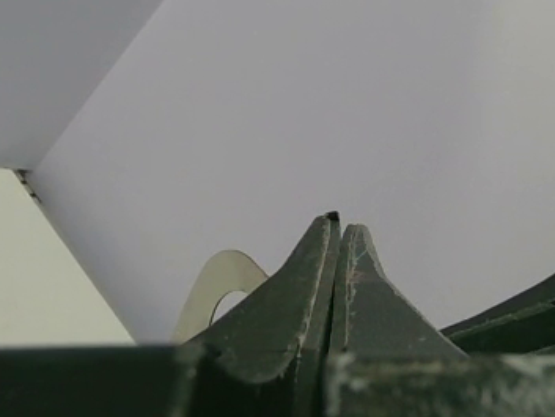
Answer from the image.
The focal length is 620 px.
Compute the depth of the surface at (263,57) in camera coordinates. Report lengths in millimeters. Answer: Roughly 870 mm
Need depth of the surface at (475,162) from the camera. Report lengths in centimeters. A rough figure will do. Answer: Roughly 72 cm
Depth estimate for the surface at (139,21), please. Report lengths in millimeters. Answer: Roughly 958 mm
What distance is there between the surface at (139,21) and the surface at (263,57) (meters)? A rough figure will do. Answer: Roughly 0.22 m
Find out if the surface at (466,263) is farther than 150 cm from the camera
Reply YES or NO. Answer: NO
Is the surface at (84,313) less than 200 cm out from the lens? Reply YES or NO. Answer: YES
